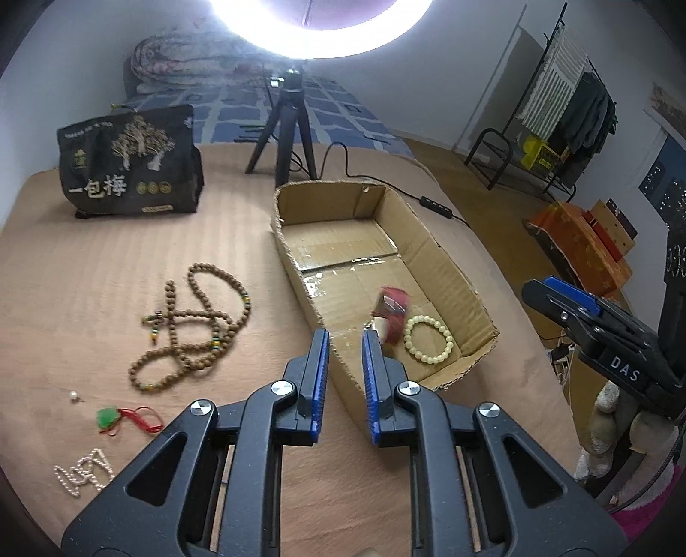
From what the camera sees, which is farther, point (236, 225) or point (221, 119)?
point (221, 119)

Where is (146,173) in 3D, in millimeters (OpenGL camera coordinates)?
(-253, 125, -253)

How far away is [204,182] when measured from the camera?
35.3cm

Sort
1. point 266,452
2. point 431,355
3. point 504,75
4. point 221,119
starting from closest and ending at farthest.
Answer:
point 266,452 < point 431,355 < point 221,119 < point 504,75

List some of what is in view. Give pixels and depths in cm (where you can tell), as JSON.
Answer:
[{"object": "black snack bag", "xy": [129, 167], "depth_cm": 24.0}, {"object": "cardboard box", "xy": [292, 240]}, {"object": "green pendant", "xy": [109, 418]}, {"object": "blurred red ornament", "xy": [392, 311], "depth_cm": 22.6}, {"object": "pearl strand", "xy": [84, 471]}, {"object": "wooden bead necklace", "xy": [193, 326]}]

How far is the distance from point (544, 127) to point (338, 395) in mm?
2278

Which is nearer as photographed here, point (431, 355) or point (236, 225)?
point (431, 355)

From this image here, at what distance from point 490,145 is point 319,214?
1893mm

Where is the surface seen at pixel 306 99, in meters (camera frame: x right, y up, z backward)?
(-0.137, 0.639, -0.829)

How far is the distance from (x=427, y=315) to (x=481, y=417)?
0.791ft

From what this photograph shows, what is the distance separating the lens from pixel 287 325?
0.258 metres

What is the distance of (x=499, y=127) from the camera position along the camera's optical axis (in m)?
1.790

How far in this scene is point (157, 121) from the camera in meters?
0.218

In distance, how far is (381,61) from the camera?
1.251m

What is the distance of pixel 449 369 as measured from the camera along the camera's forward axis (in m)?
0.247

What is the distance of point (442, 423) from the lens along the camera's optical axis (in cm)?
6.1

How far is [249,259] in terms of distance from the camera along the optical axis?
0.297 m

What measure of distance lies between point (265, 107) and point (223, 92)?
0.746 ft
